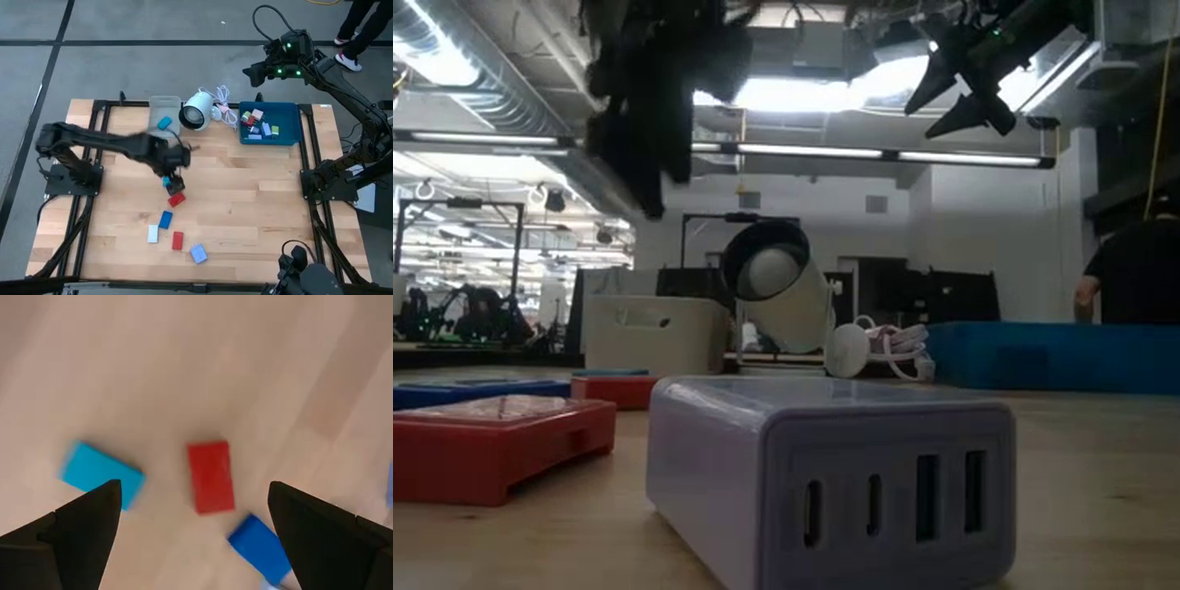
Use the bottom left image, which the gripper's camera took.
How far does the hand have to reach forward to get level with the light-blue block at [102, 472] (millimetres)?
101 mm.

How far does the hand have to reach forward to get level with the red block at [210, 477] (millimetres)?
113 mm.

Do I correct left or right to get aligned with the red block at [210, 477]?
Right.

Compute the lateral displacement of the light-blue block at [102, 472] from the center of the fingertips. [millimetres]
Left: 66 mm.

